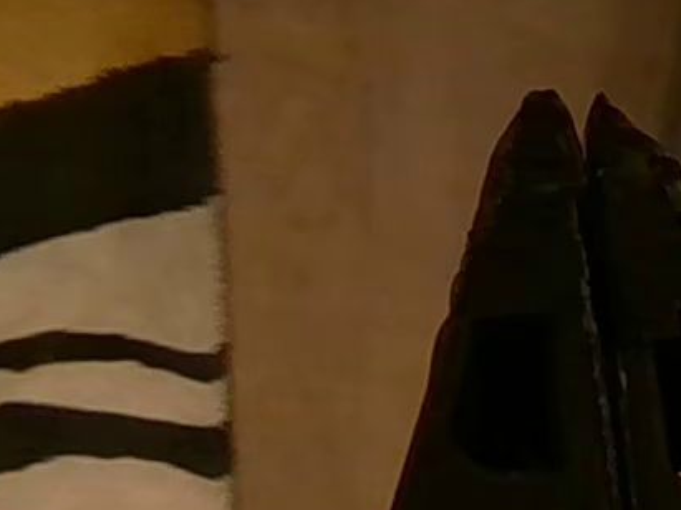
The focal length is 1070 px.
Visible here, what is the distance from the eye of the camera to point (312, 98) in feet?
1.97

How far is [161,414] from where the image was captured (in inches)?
27.95

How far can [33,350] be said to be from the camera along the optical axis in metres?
0.70

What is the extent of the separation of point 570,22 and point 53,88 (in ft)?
0.95

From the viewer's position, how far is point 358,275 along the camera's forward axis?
642 millimetres

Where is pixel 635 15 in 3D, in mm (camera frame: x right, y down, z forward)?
(155, -125, 543)

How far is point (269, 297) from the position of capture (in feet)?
2.17

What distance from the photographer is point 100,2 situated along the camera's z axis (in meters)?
0.59

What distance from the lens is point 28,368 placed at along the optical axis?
0.71 meters

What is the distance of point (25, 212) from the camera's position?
2.158 ft

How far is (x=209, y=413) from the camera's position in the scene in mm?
706

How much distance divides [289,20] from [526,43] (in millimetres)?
128

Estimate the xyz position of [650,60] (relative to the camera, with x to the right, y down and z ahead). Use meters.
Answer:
(0.165, -0.103, 0.552)

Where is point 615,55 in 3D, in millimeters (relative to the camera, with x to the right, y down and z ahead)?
(147, -106, 554)

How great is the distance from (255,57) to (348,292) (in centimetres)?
15.0
